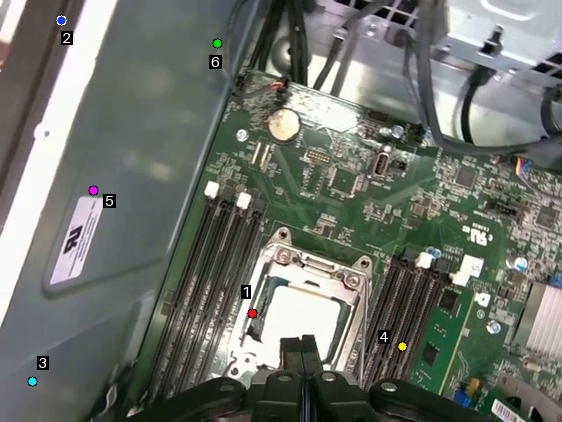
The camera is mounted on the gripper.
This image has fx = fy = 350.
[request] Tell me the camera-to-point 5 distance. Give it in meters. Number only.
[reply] 0.115
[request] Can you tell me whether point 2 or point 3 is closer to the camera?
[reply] point 2
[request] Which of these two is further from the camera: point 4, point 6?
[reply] point 4
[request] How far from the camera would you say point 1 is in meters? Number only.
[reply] 0.219
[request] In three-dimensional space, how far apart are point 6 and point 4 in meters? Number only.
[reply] 0.209
